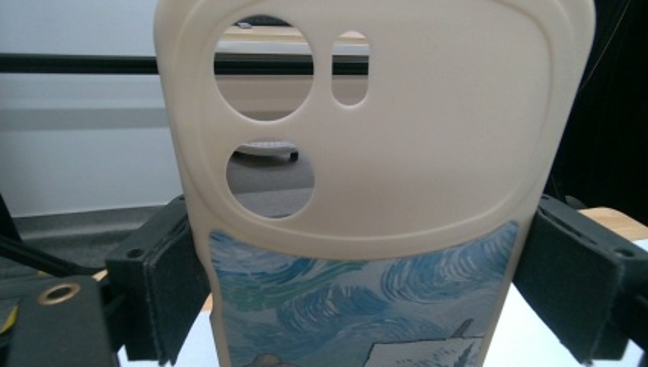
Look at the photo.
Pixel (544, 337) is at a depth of 32 cm.
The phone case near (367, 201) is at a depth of 7 cm.
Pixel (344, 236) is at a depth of 7 cm.
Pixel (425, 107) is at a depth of 6 cm.
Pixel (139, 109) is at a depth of 116 cm.
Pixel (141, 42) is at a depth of 104 cm.
